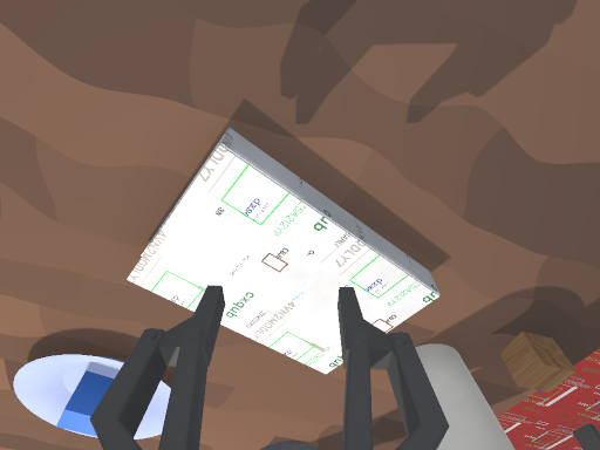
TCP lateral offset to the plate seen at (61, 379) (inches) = left: 8.8
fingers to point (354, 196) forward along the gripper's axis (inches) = 3.4
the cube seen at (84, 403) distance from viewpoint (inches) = 12.0
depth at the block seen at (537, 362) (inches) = 10.9
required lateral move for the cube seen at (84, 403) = left
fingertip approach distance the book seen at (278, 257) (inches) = 2.4
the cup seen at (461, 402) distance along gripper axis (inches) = 1.2
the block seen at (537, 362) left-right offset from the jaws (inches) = right: 7.9
